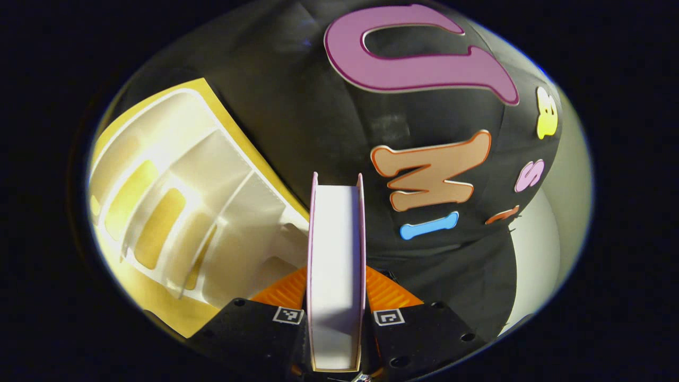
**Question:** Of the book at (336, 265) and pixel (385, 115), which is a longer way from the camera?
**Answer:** Pixel (385, 115).

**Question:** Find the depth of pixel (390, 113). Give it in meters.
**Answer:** Approximately 0.241 meters.

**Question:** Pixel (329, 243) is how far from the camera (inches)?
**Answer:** Approximately 4.3 inches.

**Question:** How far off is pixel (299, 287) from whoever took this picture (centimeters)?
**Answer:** Approximately 9.5 centimeters.

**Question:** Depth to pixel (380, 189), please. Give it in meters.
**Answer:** Approximately 0.429 meters.

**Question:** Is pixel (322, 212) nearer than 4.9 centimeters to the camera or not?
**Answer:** No.

